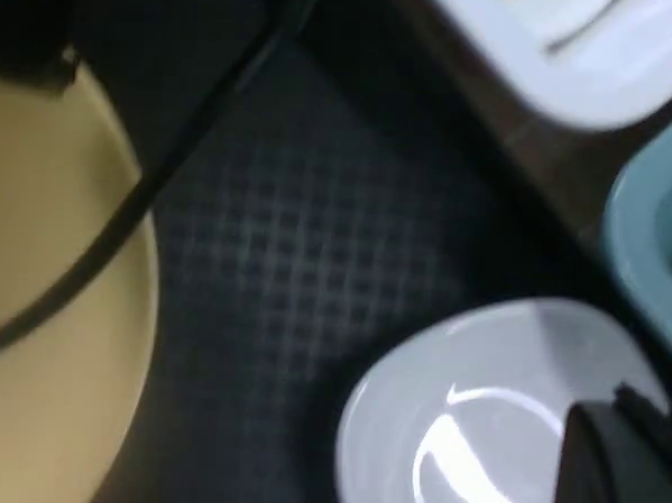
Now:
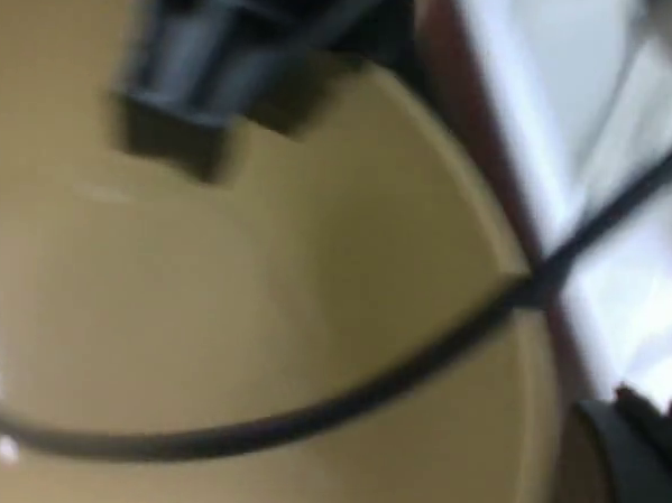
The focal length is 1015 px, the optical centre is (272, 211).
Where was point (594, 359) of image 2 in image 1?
[488, 29]
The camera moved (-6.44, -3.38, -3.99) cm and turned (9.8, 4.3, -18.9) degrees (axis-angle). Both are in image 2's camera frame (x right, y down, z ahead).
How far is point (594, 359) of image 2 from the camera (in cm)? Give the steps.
Same point in image 1: (488, 29)
Lens distortion: small
Corrected for the turn = (488, 29) rotated by (-9.8, -4.3, 18.9) degrees = (427, 268)
Shift in x = 427 - 594 = -167 px
Pixels from centre = 427 - 272 = 155 px
Depth = (focal length * move right - pixels from centre * move ahead) / shift = (1015 * (-6.44) - 155 * (-3.99)) / (-167) = (-6536.6 - (-618.45)) / (-167) = -5918.15 / (-167) = 35.4 cm
